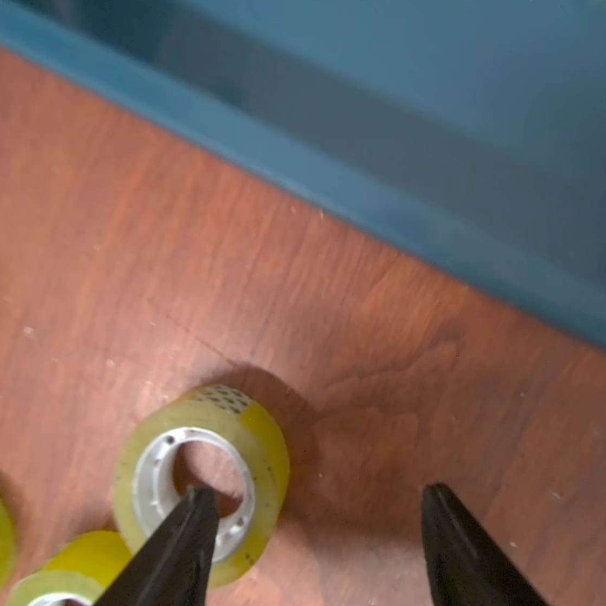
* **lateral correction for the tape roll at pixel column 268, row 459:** Left
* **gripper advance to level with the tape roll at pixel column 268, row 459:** 0.9 centimetres
